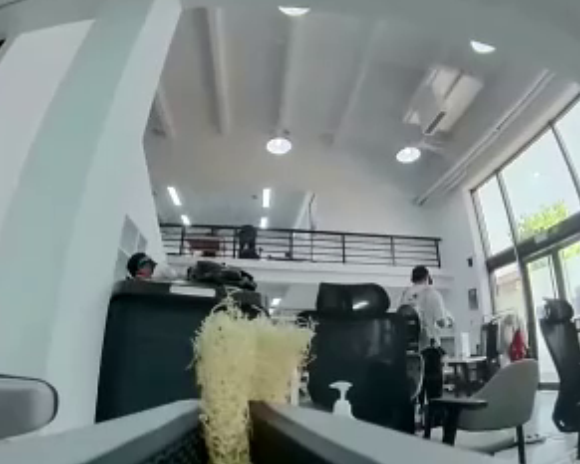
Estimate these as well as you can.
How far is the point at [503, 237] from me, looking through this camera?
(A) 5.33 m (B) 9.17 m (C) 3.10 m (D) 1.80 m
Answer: A
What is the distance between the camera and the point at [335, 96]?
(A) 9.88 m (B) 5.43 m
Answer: B
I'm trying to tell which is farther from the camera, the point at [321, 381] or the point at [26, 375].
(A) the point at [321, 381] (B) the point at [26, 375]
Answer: A
